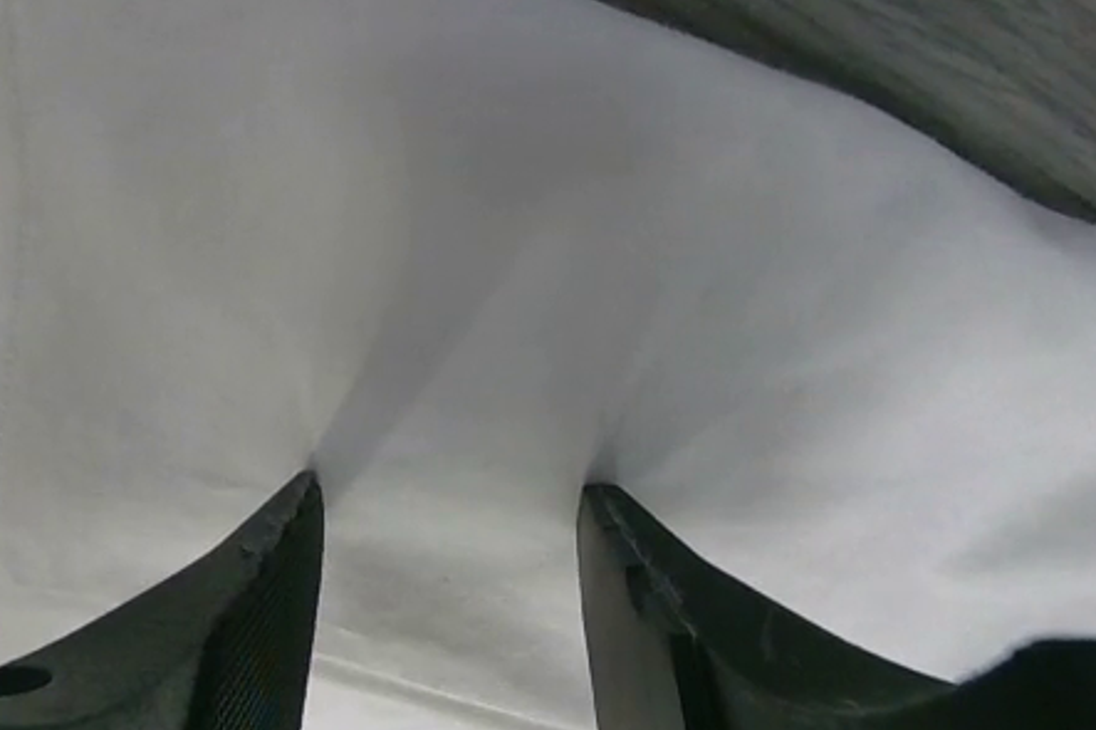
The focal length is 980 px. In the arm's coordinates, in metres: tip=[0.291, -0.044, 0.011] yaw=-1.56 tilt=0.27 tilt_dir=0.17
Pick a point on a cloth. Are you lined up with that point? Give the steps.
Cloth: at (233, 181)
Spot straight below the gripper: (457, 498)
Gap right in the image ≈ -0.026 m
Gap up in the image ≈ 0.052 m
Image right, in the arm's axes = (cos(yaw), sin(yaw)) = (cos(-1.56), sin(-1.56)) = (0.011, -1.000)
Image up, in the arm's axes = (-sin(yaw), cos(yaw)) = (1.000, 0.011)
Move = gap right × image right + gap up × image up = -0.026 × (0.011, -1.000) + 0.052 × (1.000, 0.011) = (0.052, 0.027) m
New position = tip + move = (0.291, -0.044) + (0.052, 0.027) = (0.343, -0.017) m
Distance to move = √(0.052² + 0.027²) = 0.059 m
Lined up (within 0.02 m)? 0.059 ≥ 0.02, so no
